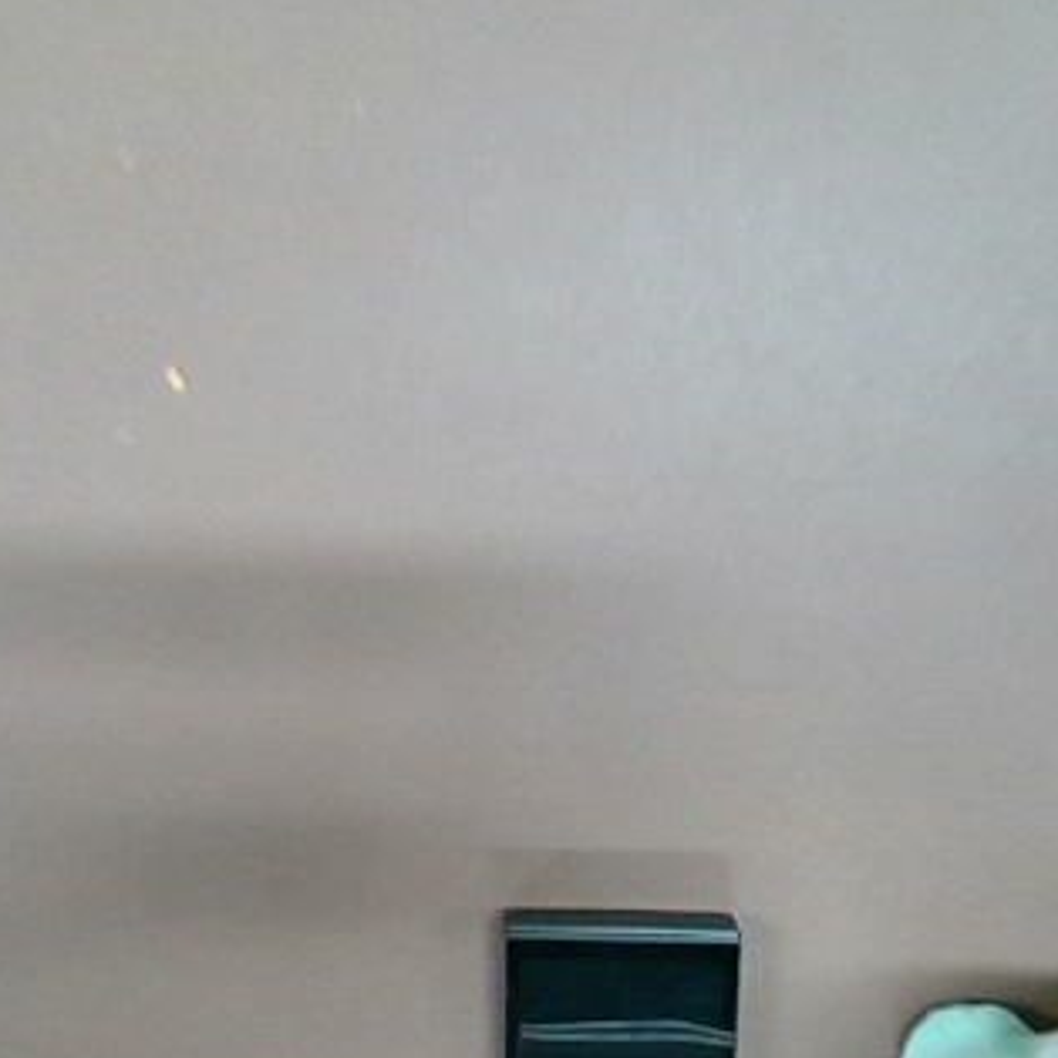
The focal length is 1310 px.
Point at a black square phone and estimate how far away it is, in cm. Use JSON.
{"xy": [621, 999], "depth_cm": 38.7}
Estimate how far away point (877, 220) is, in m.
0.35
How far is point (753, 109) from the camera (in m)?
0.35
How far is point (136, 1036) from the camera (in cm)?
41.3
